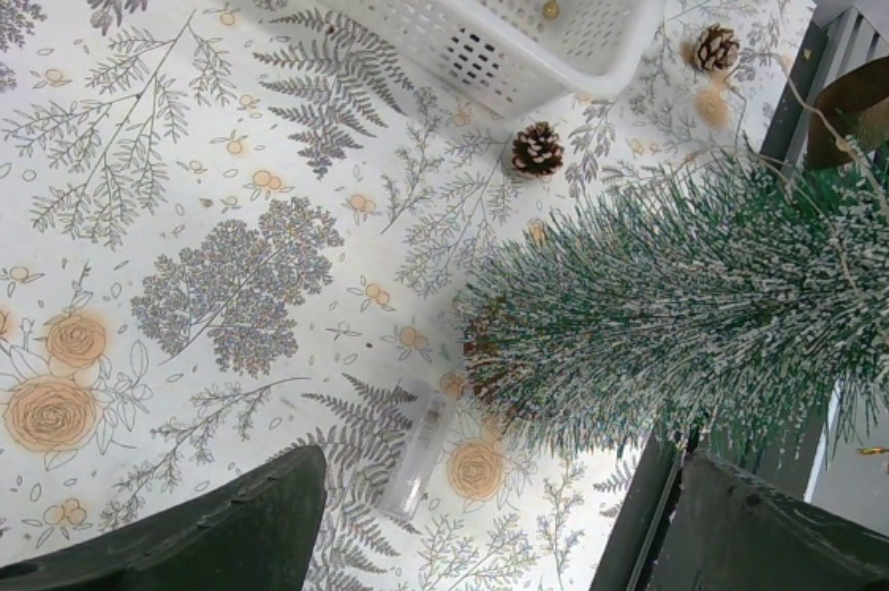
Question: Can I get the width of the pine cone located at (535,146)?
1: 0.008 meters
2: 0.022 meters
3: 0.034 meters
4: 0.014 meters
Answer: 3

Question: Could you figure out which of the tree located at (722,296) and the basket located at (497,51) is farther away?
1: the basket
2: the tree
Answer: 1

